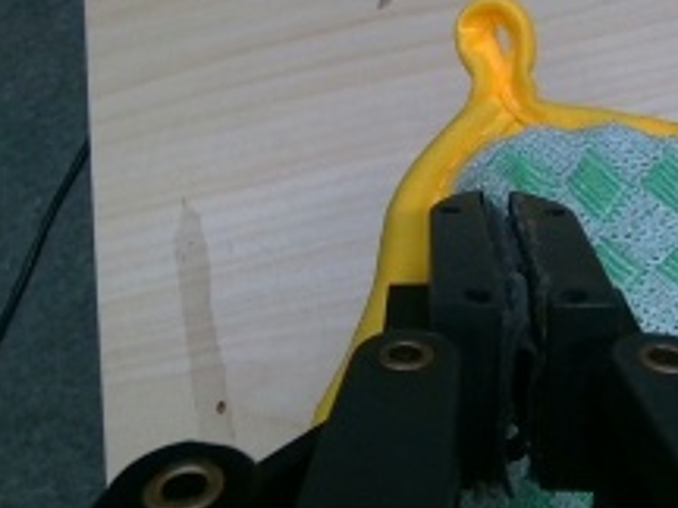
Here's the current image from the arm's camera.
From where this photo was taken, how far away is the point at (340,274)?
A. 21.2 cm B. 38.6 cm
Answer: A
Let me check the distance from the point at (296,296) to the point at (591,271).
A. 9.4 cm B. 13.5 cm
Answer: B
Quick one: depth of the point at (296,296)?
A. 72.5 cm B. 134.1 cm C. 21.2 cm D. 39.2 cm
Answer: C
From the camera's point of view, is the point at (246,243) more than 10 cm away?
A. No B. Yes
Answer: B
